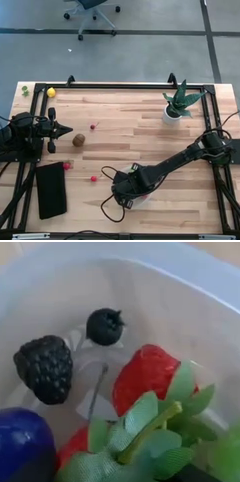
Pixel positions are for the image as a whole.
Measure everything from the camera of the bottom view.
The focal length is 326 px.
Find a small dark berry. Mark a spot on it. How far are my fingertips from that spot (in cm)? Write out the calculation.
Where the fingertips would meet: pixel (106, 461), depth ≈ 10.9 cm
Small dark berry: pixel (102, 327), depth ≈ 13.3 cm
Forward = object depth − fingertip depth = 13.3 − 10.9 = 2.4 cm
Right of the fingertips ≈ 0.1 cm
Down from the fingertips ≈ -5.1 cm
Total distance = √(forward² + right² + down²) = √(2.4² + 0.1² + (-5.1)²) = 5.6 cm
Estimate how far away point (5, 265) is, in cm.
14.5
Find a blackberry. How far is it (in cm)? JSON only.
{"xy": [45, 368], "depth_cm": 12.4}
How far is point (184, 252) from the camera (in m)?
0.141
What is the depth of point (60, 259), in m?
0.144
